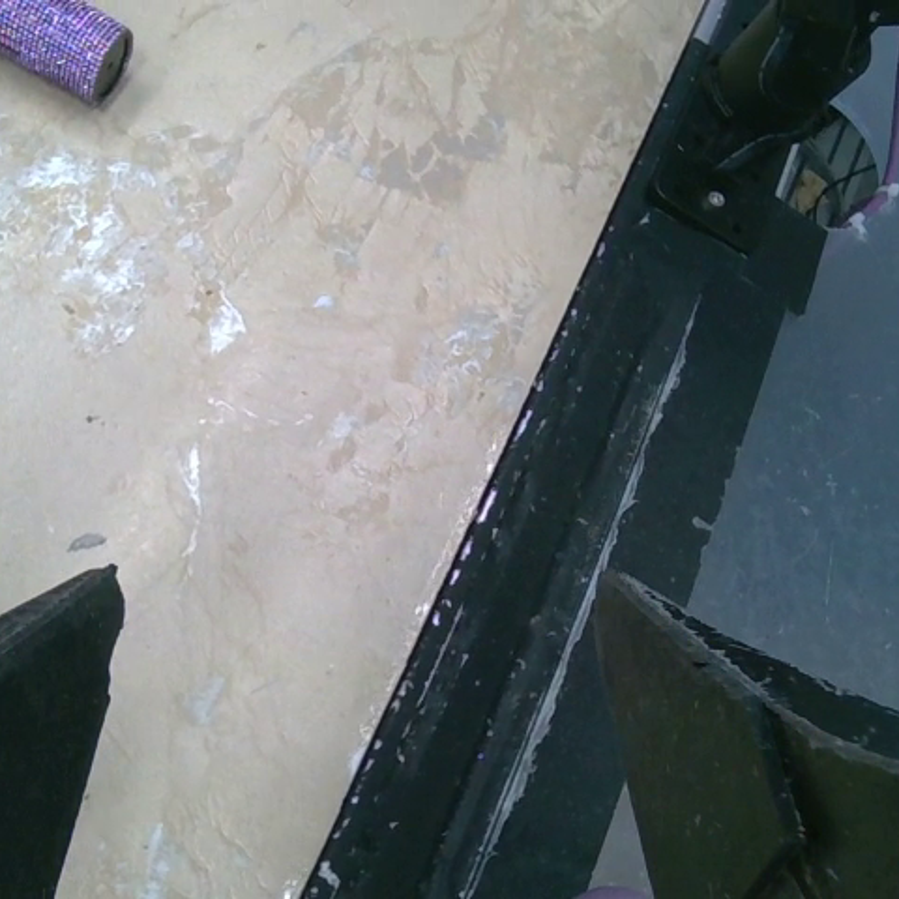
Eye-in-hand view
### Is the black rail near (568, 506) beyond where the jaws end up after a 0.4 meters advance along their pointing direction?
No

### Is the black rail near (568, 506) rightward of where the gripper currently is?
Yes

